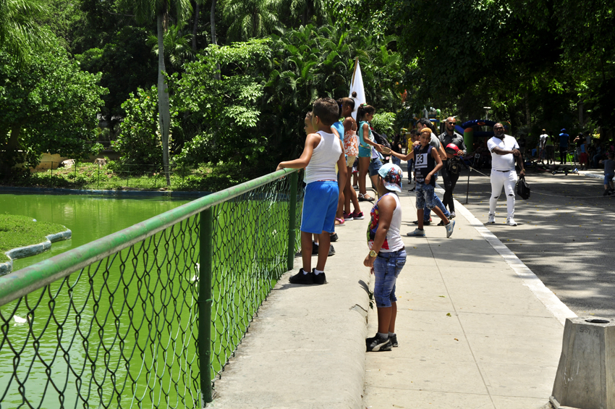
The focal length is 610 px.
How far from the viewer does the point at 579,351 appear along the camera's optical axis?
396 cm

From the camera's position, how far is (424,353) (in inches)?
205

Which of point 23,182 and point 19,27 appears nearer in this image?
point 19,27

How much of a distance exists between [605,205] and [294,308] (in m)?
13.6

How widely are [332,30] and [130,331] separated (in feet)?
77.1

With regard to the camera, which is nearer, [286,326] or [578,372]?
[578,372]

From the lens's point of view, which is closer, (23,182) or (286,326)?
(286,326)

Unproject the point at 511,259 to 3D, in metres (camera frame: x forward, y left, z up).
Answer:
(8.74, -2.93, -0.79)

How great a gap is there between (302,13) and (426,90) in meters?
20.7

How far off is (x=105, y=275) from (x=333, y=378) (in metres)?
1.84

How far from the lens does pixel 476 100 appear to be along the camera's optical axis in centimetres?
4459

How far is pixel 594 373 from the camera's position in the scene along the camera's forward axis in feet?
12.8

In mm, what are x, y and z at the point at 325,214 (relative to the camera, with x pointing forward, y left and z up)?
(5992, -175, -100)

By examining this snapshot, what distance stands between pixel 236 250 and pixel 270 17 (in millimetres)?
36845

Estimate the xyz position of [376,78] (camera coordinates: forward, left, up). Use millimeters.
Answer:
(28375, -3222, 5871)

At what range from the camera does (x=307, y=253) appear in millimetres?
5992

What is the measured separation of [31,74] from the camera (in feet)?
100

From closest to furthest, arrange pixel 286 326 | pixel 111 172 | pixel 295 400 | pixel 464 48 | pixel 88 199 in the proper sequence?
pixel 295 400 < pixel 286 326 < pixel 464 48 < pixel 88 199 < pixel 111 172

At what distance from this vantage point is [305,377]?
3707 millimetres

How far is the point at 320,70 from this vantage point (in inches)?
1044

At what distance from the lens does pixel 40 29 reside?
896 inches

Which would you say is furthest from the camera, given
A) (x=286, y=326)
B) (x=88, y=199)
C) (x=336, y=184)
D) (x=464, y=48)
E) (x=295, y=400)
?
(x=88, y=199)

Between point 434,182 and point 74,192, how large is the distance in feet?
75.5
